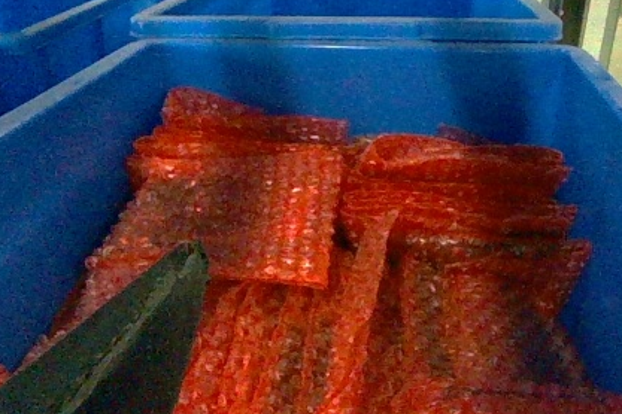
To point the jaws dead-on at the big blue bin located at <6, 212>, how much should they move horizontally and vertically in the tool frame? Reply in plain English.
The alignment correction needed for the big blue bin located at <6, 212> in the gripper's frame is 20.4 centimeters left and 11.7 centimeters down.
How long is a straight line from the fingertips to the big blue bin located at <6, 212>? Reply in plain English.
The big blue bin located at <6, 212> is located 28.1 centimeters from the end effector's fingertips.
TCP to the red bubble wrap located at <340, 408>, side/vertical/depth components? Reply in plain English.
The gripper-frame move from the fingertips to the red bubble wrap located at <340, 408> is 3.0 centimeters left, 14.7 centimeters down and 7.0 centimeters forward.
